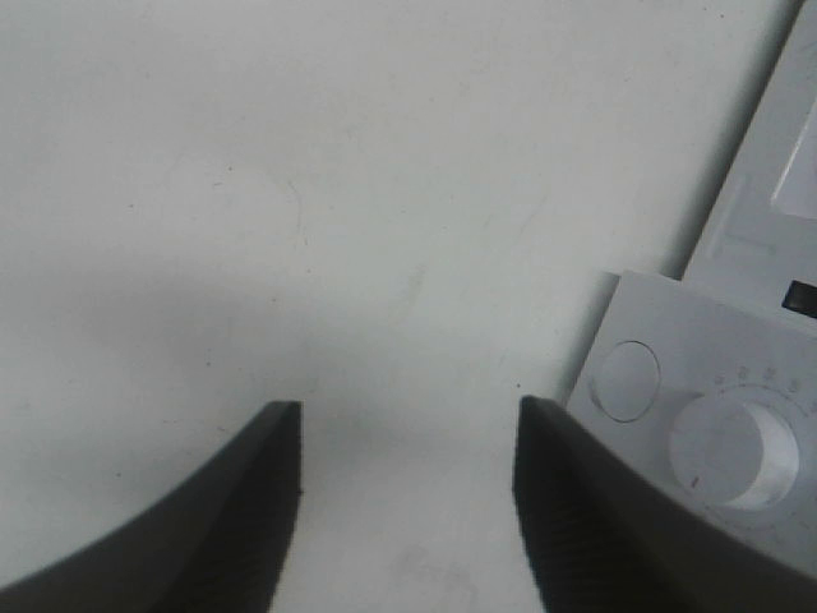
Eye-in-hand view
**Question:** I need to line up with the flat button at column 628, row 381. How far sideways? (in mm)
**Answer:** 101 millimeters right

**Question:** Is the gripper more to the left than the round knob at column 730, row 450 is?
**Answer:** Yes

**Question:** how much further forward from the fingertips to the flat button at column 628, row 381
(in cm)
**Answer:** 14.7 centimeters

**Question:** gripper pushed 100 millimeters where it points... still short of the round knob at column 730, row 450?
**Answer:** No

